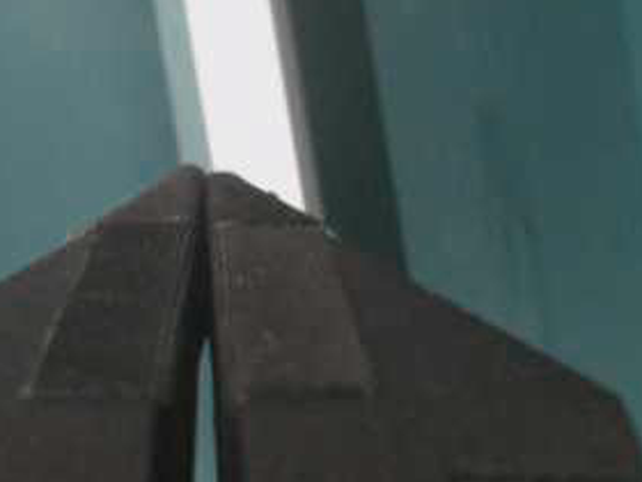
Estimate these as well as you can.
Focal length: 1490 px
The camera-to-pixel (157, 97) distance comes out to 31.3 centimetres.
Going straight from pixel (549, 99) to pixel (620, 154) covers 1.8 centimetres.
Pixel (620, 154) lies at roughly 30.7 centimetres from the camera.
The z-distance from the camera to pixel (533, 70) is 30.7 centimetres.
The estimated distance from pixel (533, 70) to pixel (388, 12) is 3.2 centimetres.
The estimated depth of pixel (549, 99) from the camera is 30.7 centimetres.
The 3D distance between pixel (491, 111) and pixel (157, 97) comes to 7.0 centimetres.
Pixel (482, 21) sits 30.7 centimetres from the camera.
